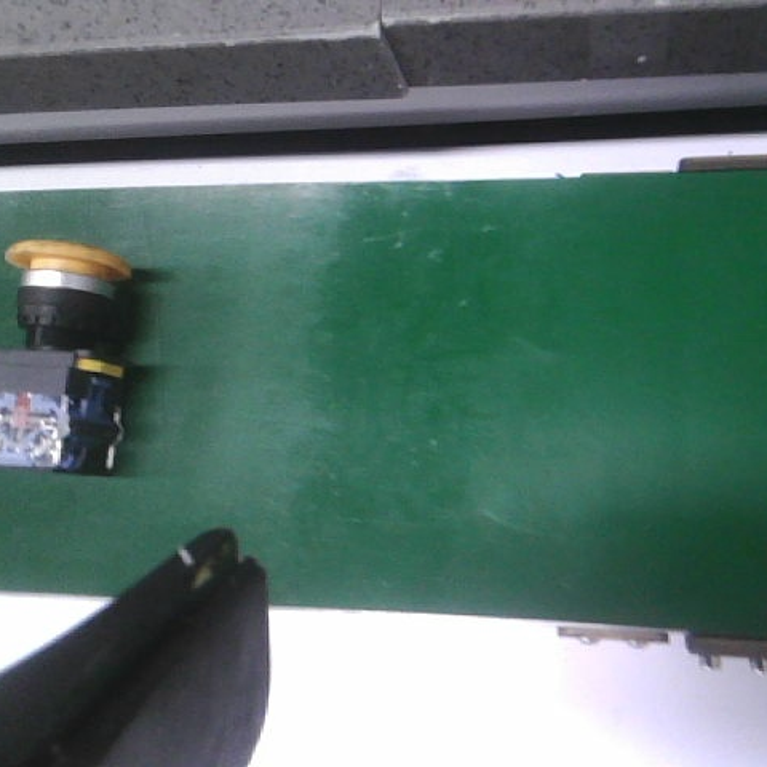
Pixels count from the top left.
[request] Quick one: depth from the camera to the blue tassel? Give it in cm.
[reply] Not in view
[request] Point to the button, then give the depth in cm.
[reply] (59,360), 25.3 centimetres
